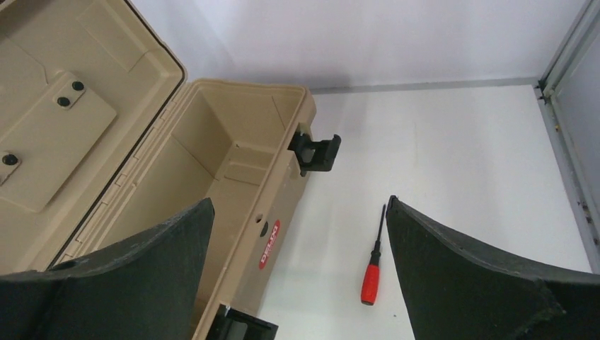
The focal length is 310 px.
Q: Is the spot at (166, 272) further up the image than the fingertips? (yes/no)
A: no
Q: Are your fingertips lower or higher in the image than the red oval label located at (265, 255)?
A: higher
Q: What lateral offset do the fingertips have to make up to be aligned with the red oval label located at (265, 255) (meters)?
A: left by 0.054m
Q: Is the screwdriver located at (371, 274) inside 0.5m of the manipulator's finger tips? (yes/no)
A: yes
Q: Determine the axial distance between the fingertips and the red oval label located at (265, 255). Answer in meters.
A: about 0.109m
